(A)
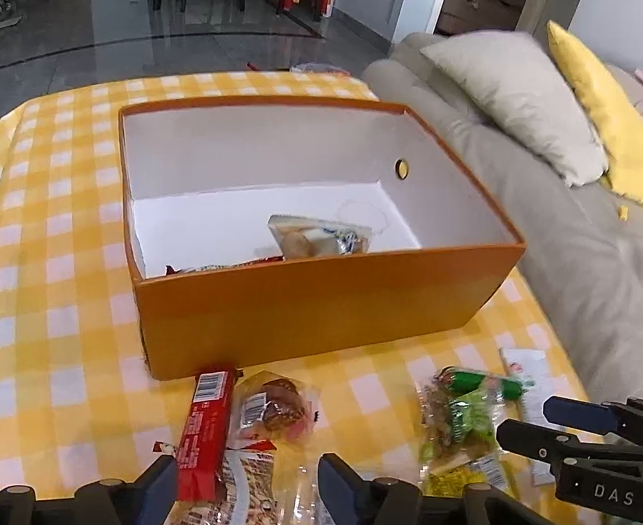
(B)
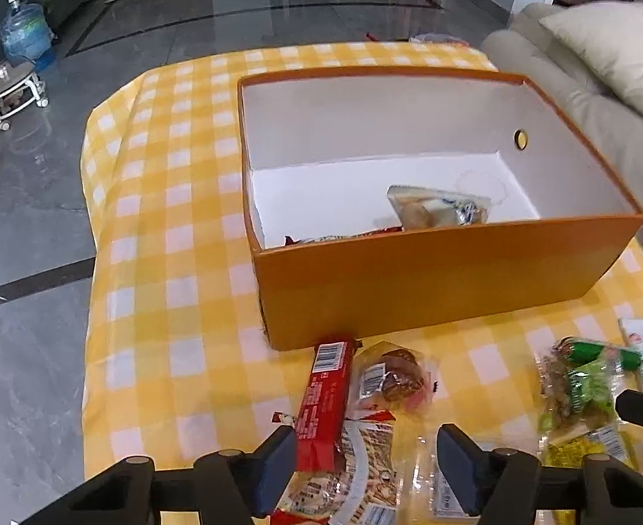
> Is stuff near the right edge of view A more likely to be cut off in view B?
yes
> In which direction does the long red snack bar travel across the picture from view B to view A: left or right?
left
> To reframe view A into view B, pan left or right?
left
